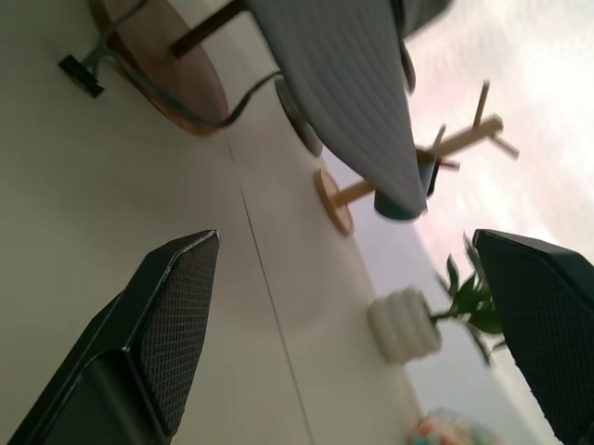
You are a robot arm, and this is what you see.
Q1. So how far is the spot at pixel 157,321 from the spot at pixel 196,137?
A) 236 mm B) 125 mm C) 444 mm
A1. A)

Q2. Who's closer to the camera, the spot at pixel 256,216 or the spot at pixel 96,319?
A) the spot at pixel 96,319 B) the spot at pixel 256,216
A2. A)

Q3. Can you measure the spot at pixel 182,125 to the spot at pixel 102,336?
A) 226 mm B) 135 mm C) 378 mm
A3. A)

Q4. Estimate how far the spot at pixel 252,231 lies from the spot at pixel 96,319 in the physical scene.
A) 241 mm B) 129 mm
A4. A)

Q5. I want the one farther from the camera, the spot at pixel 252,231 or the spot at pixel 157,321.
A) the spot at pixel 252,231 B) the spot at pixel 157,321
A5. A)

